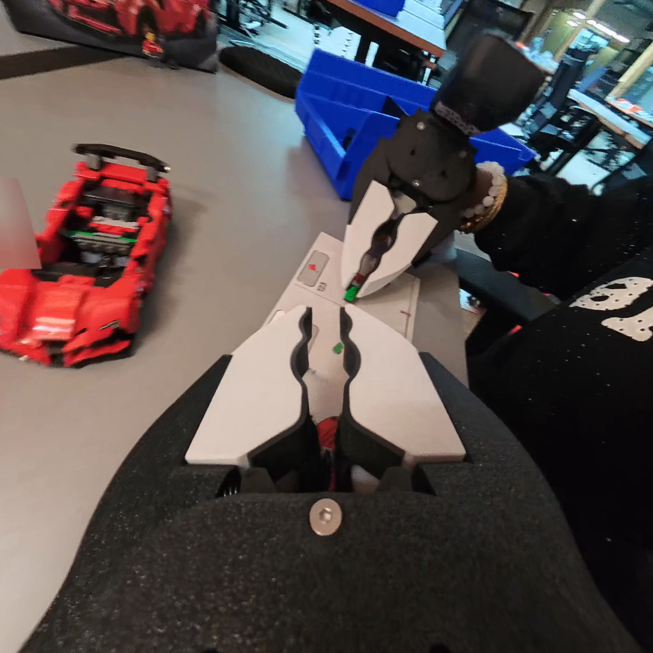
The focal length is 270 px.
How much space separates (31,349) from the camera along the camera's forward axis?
0.504ft

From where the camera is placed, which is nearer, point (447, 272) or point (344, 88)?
point (447, 272)

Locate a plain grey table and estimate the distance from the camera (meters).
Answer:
(219,148), 0.352 meters

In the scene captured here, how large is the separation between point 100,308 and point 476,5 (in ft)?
9.345

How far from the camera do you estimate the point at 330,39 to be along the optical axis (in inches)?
104.37

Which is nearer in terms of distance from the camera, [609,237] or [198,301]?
[198,301]

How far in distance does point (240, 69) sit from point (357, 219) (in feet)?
1.720

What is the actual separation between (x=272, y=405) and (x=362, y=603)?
0.150 ft

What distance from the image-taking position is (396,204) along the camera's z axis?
0.823ft

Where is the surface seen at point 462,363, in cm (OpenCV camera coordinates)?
(13.0, 3.6, 26.1)

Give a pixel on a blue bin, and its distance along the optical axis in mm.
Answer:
[339, 106], 438 mm

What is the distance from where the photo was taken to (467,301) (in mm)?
1500

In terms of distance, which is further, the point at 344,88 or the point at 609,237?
the point at 344,88

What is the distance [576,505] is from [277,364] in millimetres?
221

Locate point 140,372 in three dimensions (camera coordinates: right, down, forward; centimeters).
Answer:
(-11.8, 2.9, 17.3)

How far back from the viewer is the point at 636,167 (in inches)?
84.82

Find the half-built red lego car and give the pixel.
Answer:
(88, 254)

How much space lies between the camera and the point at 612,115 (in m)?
2.708

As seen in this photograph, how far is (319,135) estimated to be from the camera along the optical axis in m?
0.366

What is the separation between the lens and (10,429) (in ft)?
0.457
